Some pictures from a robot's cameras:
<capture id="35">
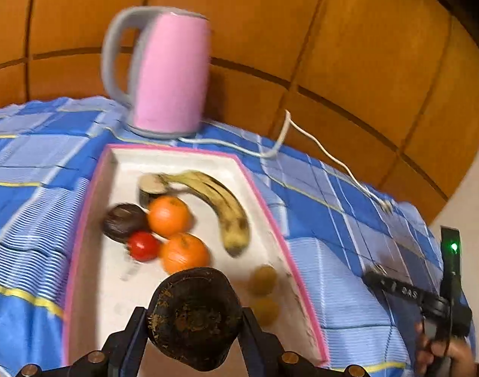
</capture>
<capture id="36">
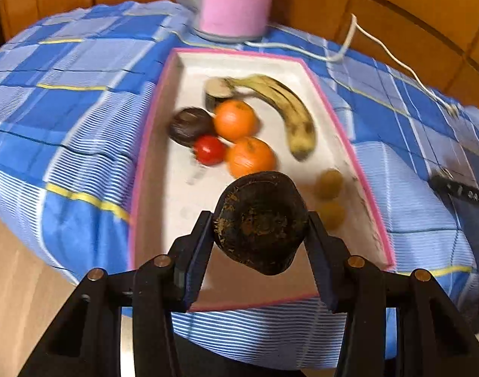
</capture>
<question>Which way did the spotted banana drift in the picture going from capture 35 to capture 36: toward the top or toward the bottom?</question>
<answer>toward the top</answer>
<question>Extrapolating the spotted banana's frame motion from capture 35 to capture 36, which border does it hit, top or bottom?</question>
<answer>top</answer>
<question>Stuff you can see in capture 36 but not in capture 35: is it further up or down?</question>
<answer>down</answer>
